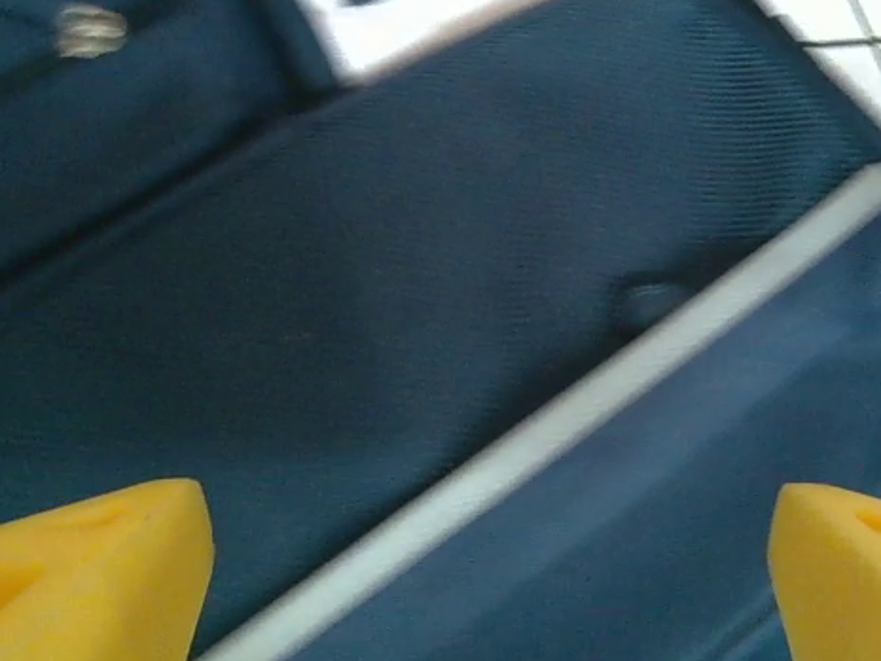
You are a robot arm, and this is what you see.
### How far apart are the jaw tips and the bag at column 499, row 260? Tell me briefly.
The distance from the fingertips to the bag at column 499, row 260 is 10.6 centimeters.

